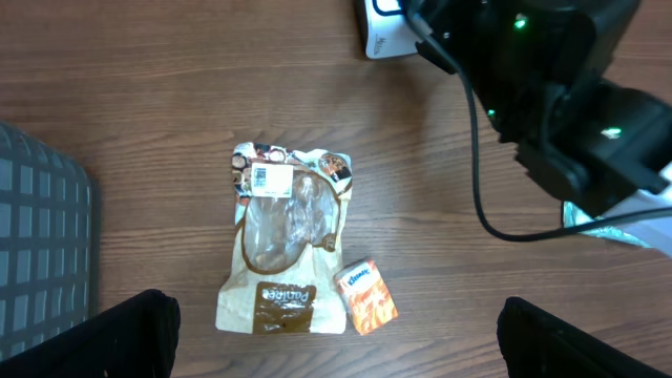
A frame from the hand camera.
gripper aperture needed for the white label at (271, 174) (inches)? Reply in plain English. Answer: A gripper closing on the white label at (271, 174) needs an opening of about 1.9 inches.
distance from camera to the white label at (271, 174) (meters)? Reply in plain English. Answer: The white label at (271, 174) sits 0.410 meters from the camera.
